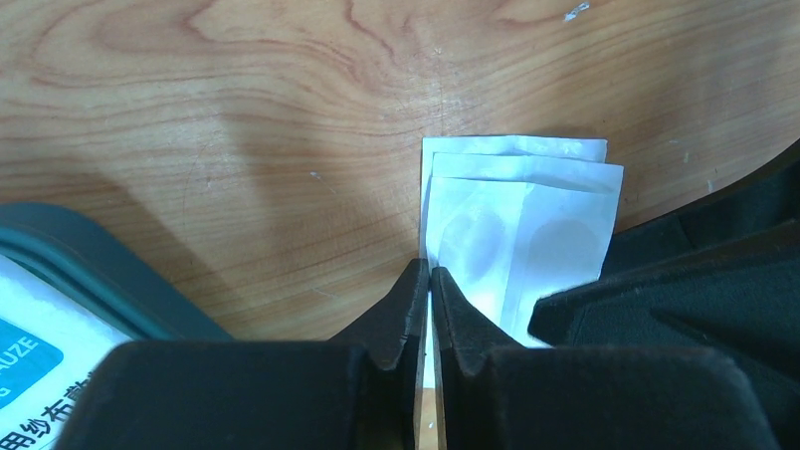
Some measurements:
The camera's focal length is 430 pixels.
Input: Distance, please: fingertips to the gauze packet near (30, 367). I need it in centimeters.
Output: 11.2
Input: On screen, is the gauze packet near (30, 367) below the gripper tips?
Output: yes
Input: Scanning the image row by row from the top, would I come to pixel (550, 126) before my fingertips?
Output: yes
